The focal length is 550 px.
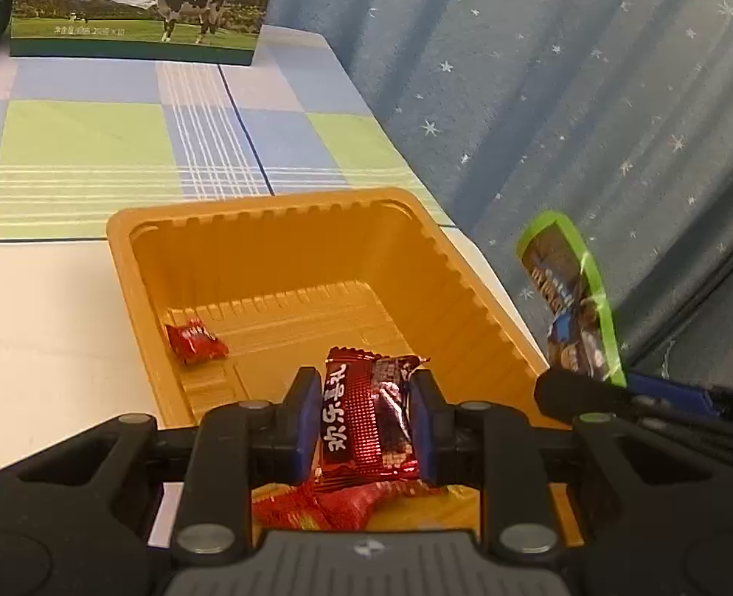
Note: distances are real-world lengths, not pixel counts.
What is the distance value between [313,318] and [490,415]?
273 millimetres

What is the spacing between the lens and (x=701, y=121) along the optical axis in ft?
2.780

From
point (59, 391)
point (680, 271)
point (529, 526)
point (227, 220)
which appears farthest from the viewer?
point (680, 271)

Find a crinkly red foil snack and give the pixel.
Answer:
(364, 419)

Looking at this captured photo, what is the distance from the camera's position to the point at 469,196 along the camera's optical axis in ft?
3.415

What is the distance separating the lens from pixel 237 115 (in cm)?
49.6

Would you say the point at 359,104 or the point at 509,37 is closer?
the point at 359,104

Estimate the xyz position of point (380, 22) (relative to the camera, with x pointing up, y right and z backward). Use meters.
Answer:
(0.400, 0.020, -0.734)

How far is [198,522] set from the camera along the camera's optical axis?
0.216ft

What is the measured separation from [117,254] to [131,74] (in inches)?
12.40

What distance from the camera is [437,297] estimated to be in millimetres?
366

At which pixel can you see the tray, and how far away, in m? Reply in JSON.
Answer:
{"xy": [206, 253], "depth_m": 0.319}

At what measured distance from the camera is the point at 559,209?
42.83 inches

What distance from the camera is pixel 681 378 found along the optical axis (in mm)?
1094

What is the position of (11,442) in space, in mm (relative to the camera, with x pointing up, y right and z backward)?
(-79, -183, -237)

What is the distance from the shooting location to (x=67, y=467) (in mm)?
79

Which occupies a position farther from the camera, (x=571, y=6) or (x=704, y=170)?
(x=704, y=170)

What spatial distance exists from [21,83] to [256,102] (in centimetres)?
24.2

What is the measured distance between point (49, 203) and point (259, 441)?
33.6cm
